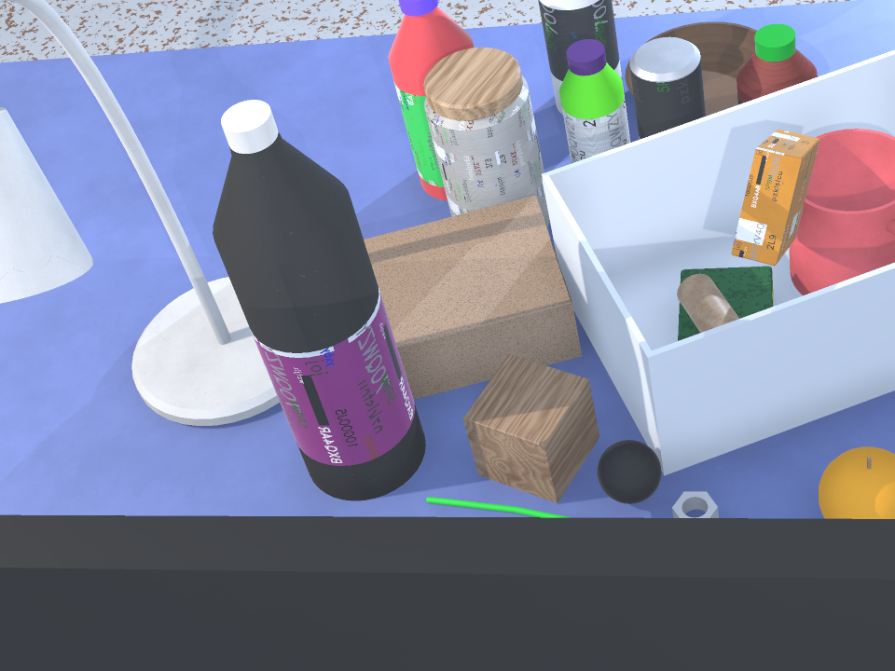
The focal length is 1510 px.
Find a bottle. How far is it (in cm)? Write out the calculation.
Position in the image: (315, 311)
Edges: (247, 320), (375, 277)
Apparent size = sqrt((375 - 247)**2 + (320 - 277)**2) = 135 px
Real size ~ 8.5 cm
Depth = focal length * real size / apparent size = 1510 * 8.5 / 135 = 95.1 cm
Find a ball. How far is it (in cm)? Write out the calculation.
Position in the image: (629, 472)
Edges: (600, 486), (657, 457)
Apparent size = sqrt((657 - 600)**2 + (486 - 457)**2) = 64 px
Real size ~ 4.2 cm
Depth = focal length * real size / apparent size = 1510 * 4.2 / 64 = 99.1 cm
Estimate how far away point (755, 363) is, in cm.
98.3
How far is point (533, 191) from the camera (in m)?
1.182
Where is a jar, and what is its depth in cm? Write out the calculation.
Position in the image: (484, 130)
Edges: (467, 48), (496, 204)
Apparent size = sqrt((496 - 467)**2 + (204 - 48)**2) = 159 px
Real size ~ 12.0 cm
Depth = focal length * real size / apparent size = 1510 * 12.0 / 159 = 114.0 cm
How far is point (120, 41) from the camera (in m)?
2.880
